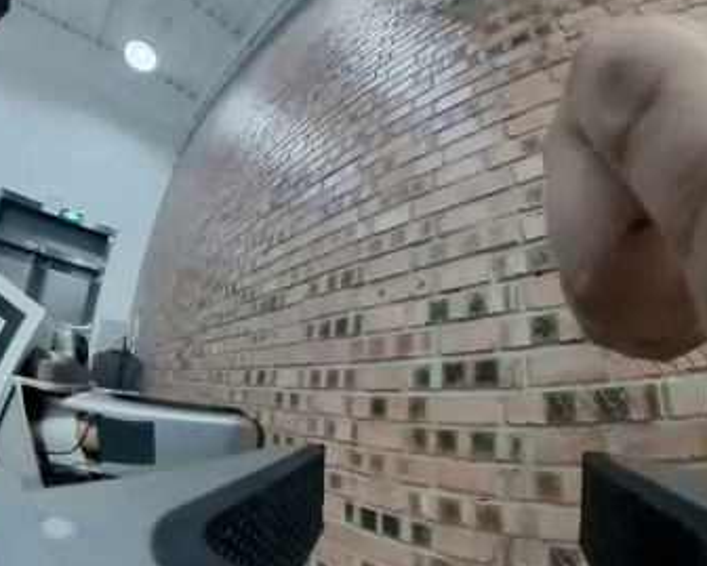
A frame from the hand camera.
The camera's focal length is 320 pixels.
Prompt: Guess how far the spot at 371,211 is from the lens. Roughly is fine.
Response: 82 cm.

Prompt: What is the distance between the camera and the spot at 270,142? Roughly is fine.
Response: 164 cm.

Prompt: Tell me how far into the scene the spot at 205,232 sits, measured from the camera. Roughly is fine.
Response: 206 cm.

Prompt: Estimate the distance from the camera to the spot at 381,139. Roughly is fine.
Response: 89 cm.

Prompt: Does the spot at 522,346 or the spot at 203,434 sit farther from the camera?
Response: The spot at 522,346.

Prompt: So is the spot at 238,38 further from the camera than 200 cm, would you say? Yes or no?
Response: Yes.

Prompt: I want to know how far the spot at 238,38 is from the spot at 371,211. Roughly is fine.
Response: 540 cm.

